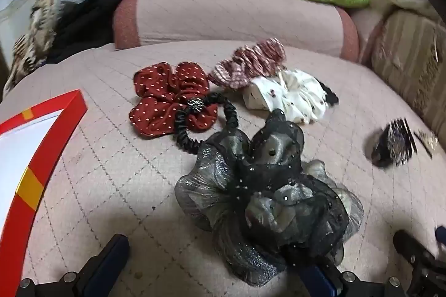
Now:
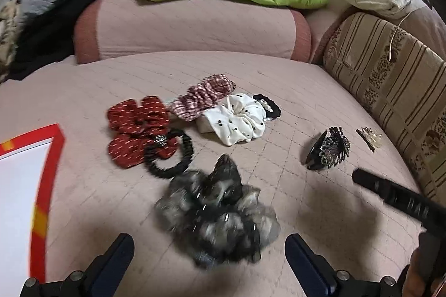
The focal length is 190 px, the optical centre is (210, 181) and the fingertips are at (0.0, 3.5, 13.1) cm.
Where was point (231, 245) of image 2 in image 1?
[305, 230]
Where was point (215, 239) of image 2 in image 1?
[274, 220]
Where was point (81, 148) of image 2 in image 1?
[101, 117]
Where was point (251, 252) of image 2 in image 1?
[334, 243]
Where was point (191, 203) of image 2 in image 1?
[231, 174]
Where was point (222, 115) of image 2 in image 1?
[275, 85]
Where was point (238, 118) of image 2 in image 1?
[294, 93]
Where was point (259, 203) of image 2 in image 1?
[329, 178]
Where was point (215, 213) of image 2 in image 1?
[271, 181]
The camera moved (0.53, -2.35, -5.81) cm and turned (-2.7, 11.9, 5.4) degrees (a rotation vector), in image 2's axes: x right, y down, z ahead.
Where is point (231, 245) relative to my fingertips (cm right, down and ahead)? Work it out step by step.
Match in image 1: (305, 230)
Lens distortion: too large to triangulate
Depth ≈ 12.6 cm
Right of the camera ≈ 1.5 cm
Down from the camera ≈ 4.5 cm
Offset = (right, down, depth) − fingertips = (1.5, 4.5, 12.6) − (0.0, 3.5, 13.1) = (1.5, 1.0, -0.5) cm
Is that point where the fingertips would close? yes
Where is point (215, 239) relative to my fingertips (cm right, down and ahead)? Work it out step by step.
Match in image 1: (274, 220)
Lens distortion: too large to triangulate
Depth ≈ 12.5 cm
Right of the camera = (x − centre x) × depth / focal length = (215 − 210) × 12.5 / 190 = 0.3 cm
Down from the camera = (y − centre y) × depth / focal length = (239 − 181) × 12.5 / 190 = 3.8 cm
Offset = (right, down, depth) − fingertips = (0.3, 3.8, 12.5) − (0.0, 3.5, 13.1) = (0.3, 0.3, -0.6) cm
Is that point where the fingertips would close? yes
